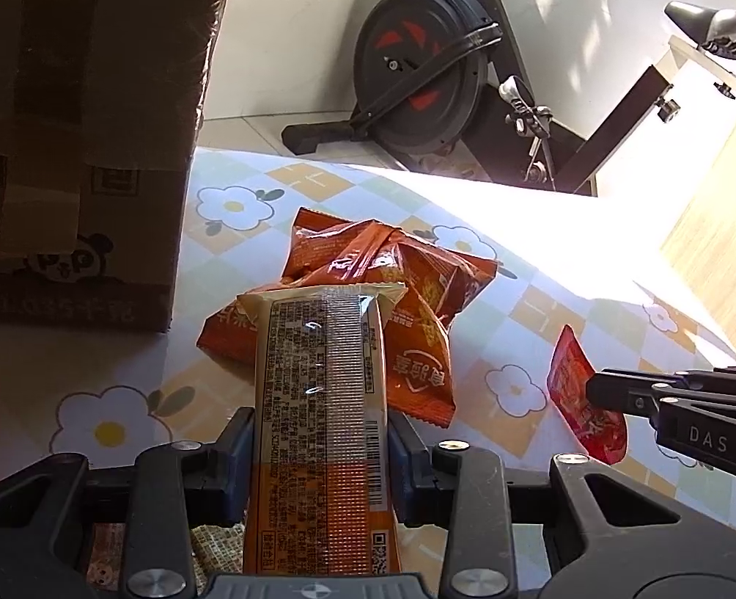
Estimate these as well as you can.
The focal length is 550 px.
**Question:** distance pixel (300,9) and pixel (240,202)
Give it in cm. Round it. Don't use digits.
**Answer:** one hundred twenty-nine centimetres

**Question:** Give me the depth of pixel (467,416). Give it in cm. Round it. Don't use digits.
**Answer:** thirty centimetres

**Question:** Compared to pixel (541,395), how much farther from the lens is pixel (300,9) (cm)? Round it. Don't use digits.
**Answer:** one hundred nine centimetres

